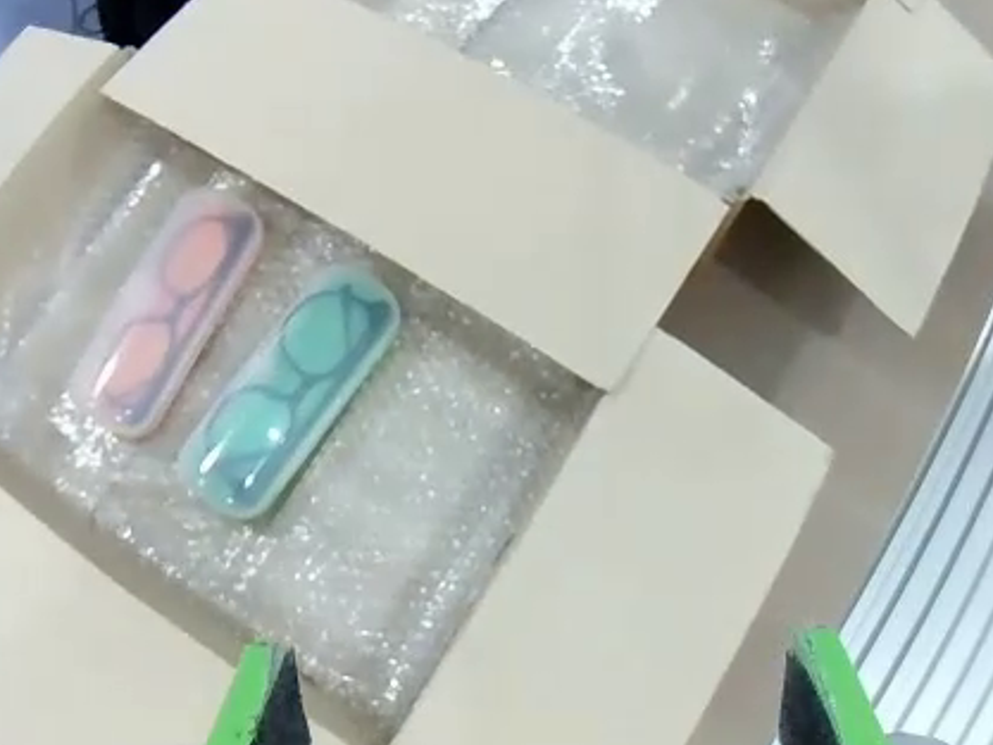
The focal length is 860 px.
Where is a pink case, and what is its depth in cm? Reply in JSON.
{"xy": [179, 291], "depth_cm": 51.8}
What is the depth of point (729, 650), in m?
0.39
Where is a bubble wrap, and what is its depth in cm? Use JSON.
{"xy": [365, 572], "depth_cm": 48.7}
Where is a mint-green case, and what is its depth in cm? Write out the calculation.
Location: (270, 422)
Opposite edges: (206, 504), (377, 281)
Apparent size = sqrt((377 - 206)^2 + (504 - 281)^2) = 281 px
Physical size ≈ 16.2 cm
Depth = focal length * physical size / apparent size = 860 * 16.2 / 281 = 49.6 cm
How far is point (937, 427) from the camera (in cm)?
52.6
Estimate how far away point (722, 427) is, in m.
0.42
